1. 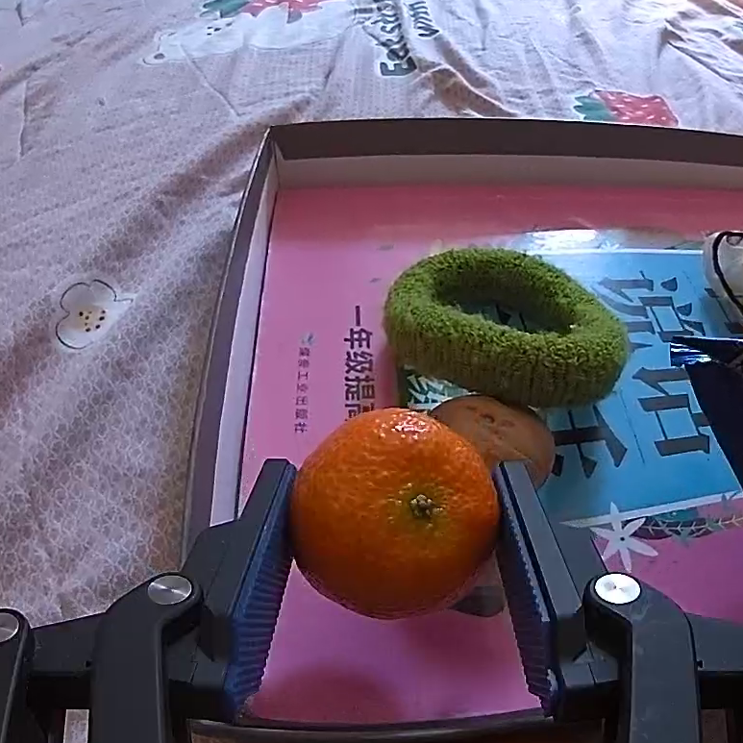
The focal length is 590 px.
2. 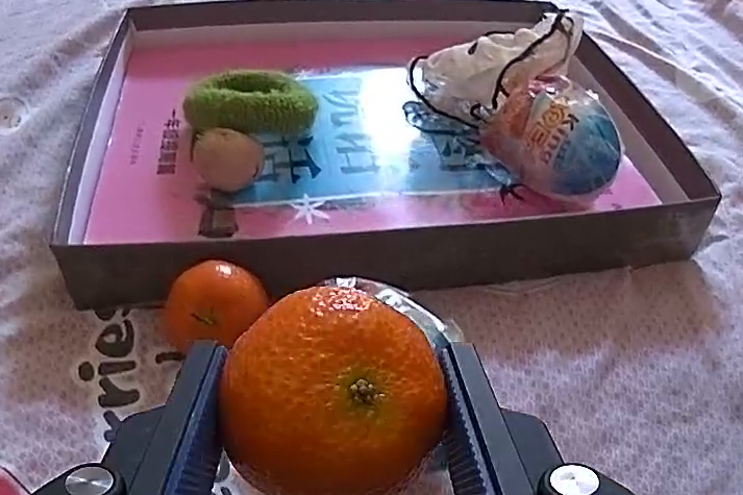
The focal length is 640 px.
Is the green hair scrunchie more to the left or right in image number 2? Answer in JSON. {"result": "left"}
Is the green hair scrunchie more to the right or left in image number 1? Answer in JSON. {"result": "right"}
